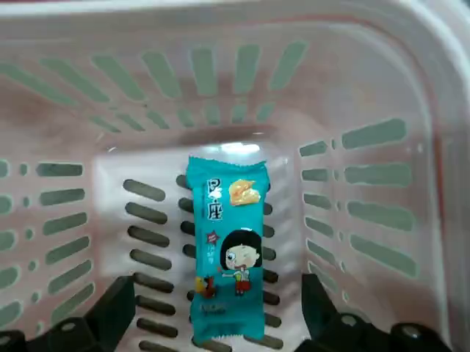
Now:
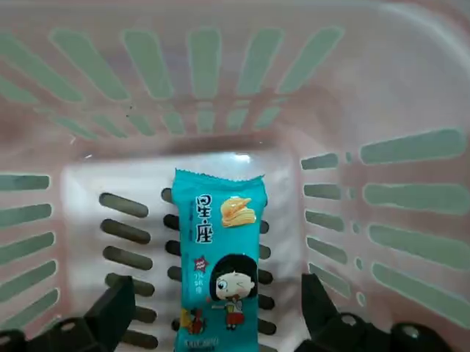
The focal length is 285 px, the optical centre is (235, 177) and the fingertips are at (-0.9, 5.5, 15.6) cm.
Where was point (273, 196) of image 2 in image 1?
[275, 181]
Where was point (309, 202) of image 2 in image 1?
[306, 185]
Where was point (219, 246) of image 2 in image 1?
[228, 222]
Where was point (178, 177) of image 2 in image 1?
[192, 163]
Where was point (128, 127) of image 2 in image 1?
[147, 122]
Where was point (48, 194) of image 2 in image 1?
[81, 180]
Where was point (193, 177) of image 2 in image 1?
[204, 163]
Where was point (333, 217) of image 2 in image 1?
[323, 197]
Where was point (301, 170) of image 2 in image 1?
[299, 157]
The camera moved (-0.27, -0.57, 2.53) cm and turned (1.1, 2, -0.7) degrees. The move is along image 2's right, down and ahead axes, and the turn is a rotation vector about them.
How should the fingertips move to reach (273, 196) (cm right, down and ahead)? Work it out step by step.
Match in image 1: (275, 181)
Lens distortion: small
Corrected for the turn = (275, 181) rotated by (-1.1, -2, 0.7) degrees = (265, 187)
Disparity in y = 187 - 196 = -9 px, too small to triangulate
Depth ≈ 19.9 cm
Right of the camera = (x - centre x) · depth / focal length = (273 - 235) · 19.9 / 285 = 2.7 cm
Down from the camera = (y - centre y) · depth / focal length = (196 - 177) · 19.9 / 285 = 1.3 cm
Offset = (right, down, depth) - fingertips = (2.7, 1.3, 19.9) - (-0.9, 5.5, 15.6) = (3.6, -4.2, 4.3) cm
Between the fingers? no
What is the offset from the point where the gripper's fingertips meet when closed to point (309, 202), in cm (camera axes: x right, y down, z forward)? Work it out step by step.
Match in image 1: (306, 185)
Lens distortion: small
Corrected for the turn = (306, 185) rotated by (-1.1, -2, 0.7) degrees = (295, 191)
Disparity in x = 295 - 309 = -14 px
Pixels from centre = 295 - 235 = 60 px
Depth = (focal length · move right - pixels from centre · move ahead) / disparity = (285 · (-0.27) - 60 · 2.53) / (-14) = (-76.95 - 151.8) / (-14) = -228.75 / (-14) = 16.3 cm
Right of the camera = (x - centre x) · depth / focal length = (309 - 235) · 16.3 / 285 = 4.2 cm
Down from the camera = (y - centre y) · depth / focal length = (202 - 177) · 16.3 / 285 = 1.4 cm
Offset = (right, down, depth) - fingertips = (4.2, 1.4, 16.3) - (-0.9, 5.5, 15.6) = (5.1, -4.1, 0.7) cm
Between the fingers? no
